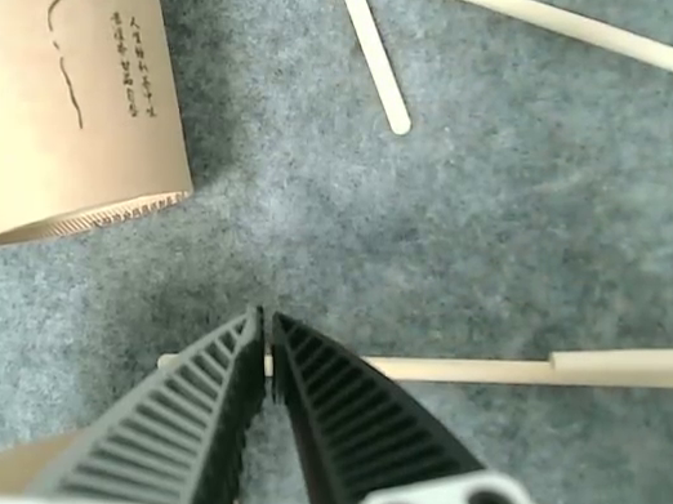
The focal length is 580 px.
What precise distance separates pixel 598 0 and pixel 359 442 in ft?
0.41

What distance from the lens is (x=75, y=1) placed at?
0.11 metres

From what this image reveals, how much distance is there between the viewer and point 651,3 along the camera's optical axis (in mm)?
146

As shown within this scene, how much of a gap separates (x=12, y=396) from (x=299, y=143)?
0.11 meters

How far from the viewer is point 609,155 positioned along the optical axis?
147 millimetres

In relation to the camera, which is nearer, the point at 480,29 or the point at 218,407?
the point at 218,407

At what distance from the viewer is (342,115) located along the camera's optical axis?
0.15 m

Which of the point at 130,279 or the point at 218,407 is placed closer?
the point at 218,407

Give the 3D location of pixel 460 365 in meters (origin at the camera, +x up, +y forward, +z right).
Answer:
(-0.028, 0.149, 0.031)

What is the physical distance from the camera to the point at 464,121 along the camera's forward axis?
15.1cm

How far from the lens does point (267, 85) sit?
0.512 feet

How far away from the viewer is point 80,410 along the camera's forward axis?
0.526ft

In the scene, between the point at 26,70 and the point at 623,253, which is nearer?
the point at 26,70

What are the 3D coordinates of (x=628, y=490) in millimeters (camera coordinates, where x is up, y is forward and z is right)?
(-58, 145, 71)

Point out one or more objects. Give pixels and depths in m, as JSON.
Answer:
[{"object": "cup", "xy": [53, 77], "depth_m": 0.111}]

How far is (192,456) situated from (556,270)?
0.10 metres

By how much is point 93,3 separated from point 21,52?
1.7 cm

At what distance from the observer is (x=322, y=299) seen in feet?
0.50
